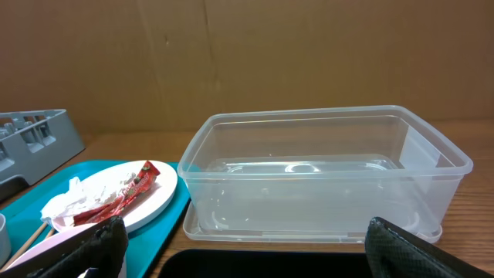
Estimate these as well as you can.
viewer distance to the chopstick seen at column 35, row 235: 14 inches
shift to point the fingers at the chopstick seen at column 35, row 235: 12 inches to the left / 8 inches down
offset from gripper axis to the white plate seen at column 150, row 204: 6 inches to the left / 7 inches down
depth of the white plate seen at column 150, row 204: 15 inches
